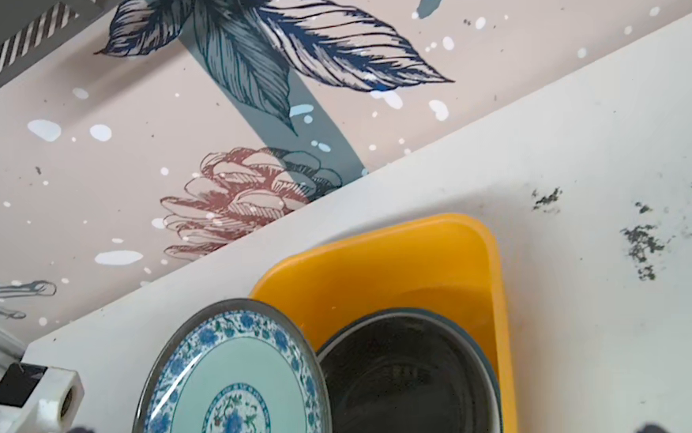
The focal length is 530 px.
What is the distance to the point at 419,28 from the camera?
541 millimetres

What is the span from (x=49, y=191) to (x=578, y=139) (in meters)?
0.623

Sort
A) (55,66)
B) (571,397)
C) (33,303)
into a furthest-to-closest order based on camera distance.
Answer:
(33,303), (55,66), (571,397)

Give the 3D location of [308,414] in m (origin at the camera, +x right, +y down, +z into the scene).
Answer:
(-0.021, 0.105, 0.327)

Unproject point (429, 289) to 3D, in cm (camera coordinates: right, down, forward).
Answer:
(7.6, 5.9, 48.9)

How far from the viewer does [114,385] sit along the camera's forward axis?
2.211 feet

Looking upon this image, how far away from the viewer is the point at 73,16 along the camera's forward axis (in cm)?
35.7

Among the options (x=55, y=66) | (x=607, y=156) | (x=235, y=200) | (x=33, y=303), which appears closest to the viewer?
(x=607, y=156)

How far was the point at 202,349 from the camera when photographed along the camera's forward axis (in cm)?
37.1

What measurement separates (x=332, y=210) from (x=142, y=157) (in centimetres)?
23.8

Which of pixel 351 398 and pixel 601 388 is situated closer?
pixel 601 388

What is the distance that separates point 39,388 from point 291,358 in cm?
17.9

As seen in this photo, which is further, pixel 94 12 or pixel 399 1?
pixel 399 1

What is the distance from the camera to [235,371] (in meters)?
0.359

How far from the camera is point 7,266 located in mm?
764

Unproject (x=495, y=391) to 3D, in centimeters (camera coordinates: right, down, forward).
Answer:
(9.8, 10.4, 35.9)

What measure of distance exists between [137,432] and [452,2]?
0.443 m

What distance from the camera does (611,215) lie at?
0.439 m

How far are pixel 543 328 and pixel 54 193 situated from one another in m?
0.590

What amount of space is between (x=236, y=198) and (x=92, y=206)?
0.186 metres

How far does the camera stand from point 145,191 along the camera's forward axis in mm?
683

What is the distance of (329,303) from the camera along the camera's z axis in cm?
52.8

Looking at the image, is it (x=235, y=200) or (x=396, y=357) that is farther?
(x=235, y=200)
